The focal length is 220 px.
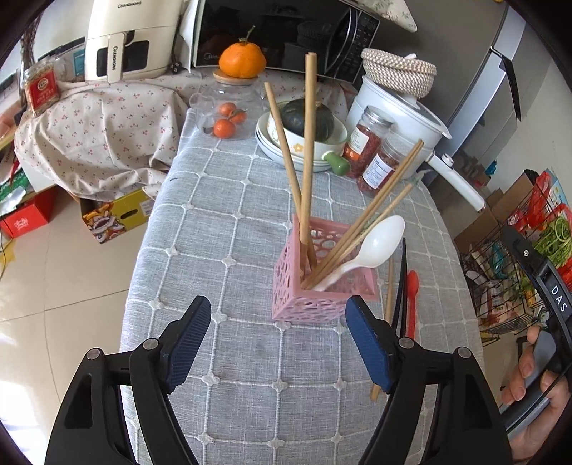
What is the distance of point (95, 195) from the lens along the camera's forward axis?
41.3 centimetres

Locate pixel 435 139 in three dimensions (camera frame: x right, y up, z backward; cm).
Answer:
(33.7, 22.1, -34.8)

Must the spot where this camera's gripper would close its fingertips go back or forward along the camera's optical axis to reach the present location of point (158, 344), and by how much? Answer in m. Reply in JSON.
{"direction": "back", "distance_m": 0.063}

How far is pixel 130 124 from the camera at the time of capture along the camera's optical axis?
356mm

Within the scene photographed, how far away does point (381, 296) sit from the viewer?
0.29 metres

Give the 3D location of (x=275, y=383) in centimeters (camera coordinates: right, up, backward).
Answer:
(-0.4, -14.9, -19.7)

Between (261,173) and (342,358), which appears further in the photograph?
(261,173)

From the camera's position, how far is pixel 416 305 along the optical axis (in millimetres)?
294

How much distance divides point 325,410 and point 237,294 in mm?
171

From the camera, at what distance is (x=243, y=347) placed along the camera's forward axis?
0.698ft

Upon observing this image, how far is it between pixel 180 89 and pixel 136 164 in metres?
0.22

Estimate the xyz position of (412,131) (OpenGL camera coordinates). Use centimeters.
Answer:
(26.6, 22.1, -34.1)

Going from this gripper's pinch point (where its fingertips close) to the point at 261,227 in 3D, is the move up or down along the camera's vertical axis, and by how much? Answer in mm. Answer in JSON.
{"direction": "up", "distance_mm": 54}

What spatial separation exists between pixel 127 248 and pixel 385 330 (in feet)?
2.23

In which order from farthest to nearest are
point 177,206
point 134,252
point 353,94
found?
point 353,94 > point 134,252 > point 177,206

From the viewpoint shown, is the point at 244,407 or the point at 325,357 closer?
the point at 244,407

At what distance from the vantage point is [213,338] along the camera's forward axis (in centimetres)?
21.0

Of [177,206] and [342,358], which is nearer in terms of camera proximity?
[342,358]

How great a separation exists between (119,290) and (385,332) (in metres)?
0.63

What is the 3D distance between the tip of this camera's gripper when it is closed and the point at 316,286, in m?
0.08

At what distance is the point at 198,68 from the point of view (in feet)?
1.12

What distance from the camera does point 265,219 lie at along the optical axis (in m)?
0.31

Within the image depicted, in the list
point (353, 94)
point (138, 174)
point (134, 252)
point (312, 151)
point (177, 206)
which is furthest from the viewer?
point (353, 94)

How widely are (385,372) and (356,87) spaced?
2.488 feet

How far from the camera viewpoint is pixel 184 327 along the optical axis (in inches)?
3.15

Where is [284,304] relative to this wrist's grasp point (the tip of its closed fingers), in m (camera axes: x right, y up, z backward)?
(0.004, -0.022, -0.059)
